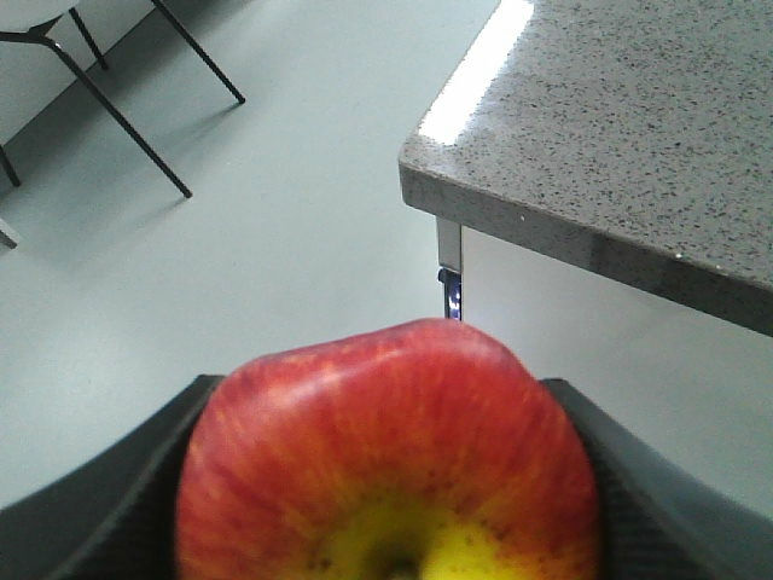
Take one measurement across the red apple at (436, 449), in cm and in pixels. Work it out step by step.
Actual span ≈ 5.9 cm
Endpoints: (187, 449), (583, 449)
Span in the image = 583 - 187 = 396 px
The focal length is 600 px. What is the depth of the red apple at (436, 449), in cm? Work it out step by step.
Depth = focal length × actual span / span in the image = 600 × 5.9 / 396 = 8.9 cm
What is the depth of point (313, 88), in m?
1.695
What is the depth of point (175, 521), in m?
0.084
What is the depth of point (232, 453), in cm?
8.4
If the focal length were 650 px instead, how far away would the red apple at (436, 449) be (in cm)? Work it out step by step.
Depth = focal length × actual span / span in the image = 650 × 5.9 / 396 = 9.7 cm
